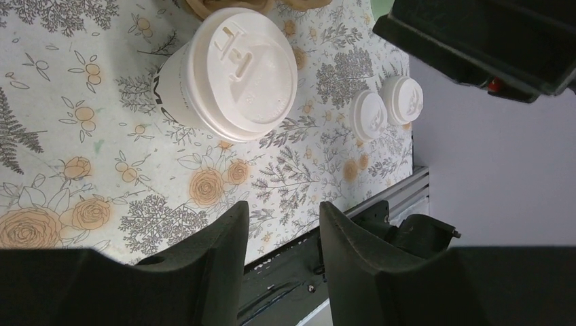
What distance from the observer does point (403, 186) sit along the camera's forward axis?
63.0 centimetres

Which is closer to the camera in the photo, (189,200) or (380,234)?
(189,200)

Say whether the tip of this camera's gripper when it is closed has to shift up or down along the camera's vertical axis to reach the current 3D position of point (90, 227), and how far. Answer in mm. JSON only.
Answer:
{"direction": "down", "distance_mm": 33}

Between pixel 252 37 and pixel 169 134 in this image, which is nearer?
pixel 252 37

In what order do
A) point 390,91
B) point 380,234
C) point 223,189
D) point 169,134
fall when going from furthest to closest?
point 390,91 → point 380,234 → point 223,189 → point 169,134

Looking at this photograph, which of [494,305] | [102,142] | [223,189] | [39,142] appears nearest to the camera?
[494,305]

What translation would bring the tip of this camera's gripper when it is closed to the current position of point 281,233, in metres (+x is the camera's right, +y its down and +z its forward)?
(-0.008, 0.073, 0.245)

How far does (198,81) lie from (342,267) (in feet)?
0.470

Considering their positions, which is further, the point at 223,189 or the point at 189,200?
the point at 223,189

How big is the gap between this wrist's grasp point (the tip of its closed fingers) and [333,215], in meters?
0.038

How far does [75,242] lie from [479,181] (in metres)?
0.729

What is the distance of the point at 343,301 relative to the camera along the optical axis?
8.3cm

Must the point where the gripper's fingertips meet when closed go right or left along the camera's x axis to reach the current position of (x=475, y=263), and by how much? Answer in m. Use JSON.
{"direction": "right", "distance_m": 0.023}

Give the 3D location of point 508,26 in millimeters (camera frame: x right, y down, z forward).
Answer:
(97, -62, 128)

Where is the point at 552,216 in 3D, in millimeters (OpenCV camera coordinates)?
(523, 101, 574)

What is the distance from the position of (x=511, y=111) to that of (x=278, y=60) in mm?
579

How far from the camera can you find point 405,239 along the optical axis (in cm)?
40.4

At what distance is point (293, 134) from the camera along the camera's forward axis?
0.396 meters

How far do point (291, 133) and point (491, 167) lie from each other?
1.624 feet

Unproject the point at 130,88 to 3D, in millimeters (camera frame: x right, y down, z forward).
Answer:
(-140, -68, 255)

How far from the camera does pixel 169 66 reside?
22.5 cm

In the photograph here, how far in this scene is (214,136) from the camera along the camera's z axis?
1.031 feet

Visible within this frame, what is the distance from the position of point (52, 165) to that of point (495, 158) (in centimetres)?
73.4

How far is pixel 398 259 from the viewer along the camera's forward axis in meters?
0.072

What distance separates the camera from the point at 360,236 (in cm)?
9.5

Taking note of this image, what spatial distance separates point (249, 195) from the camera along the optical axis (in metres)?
0.352

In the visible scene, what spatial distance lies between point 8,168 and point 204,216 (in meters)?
0.162
